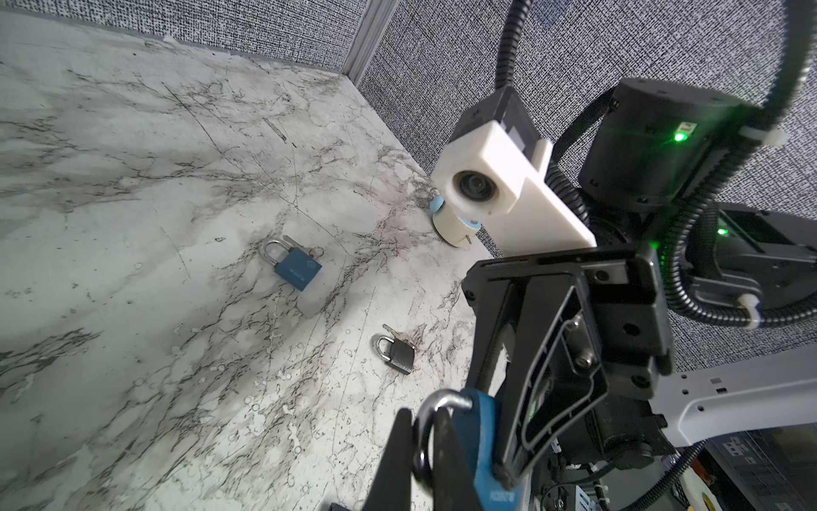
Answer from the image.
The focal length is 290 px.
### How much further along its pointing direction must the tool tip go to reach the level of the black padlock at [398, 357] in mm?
Around 185 mm to go.

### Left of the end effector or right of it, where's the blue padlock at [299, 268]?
Confirmed: left.

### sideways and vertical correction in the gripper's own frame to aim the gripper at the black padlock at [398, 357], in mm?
It's 22 mm left and 149 mm down in the gripper's frame.

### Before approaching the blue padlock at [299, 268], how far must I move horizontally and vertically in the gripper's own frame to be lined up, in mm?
In gripper coordinates, pointing the fingers straight at the blue padlock at [299, 268] calls for a shift of 126 mm left and 55 mm down.

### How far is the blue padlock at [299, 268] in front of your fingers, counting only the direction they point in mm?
210 mm more.

